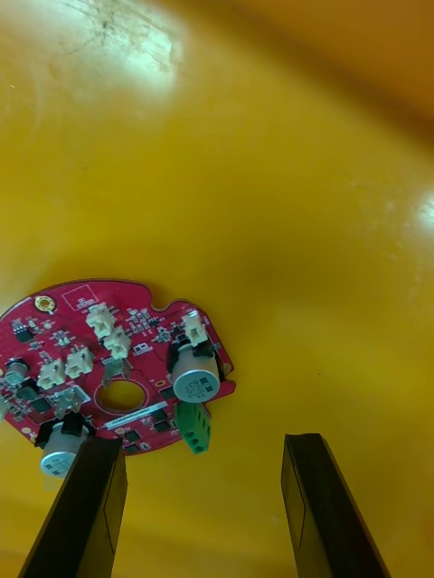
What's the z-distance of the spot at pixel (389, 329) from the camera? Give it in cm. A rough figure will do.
14 cm, roughly.
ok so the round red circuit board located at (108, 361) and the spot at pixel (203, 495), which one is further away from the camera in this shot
Probably the spot at pixel (203, 495).
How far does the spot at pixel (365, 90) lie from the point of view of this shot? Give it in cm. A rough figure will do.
It's roughly 11 cm from the lens.
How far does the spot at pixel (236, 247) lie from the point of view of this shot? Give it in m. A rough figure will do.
The spot at pixel (236, 247) sits about 0.13 m away.
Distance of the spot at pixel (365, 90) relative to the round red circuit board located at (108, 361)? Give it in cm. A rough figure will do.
roughly 12 cm
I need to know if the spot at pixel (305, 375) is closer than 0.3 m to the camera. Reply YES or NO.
YES
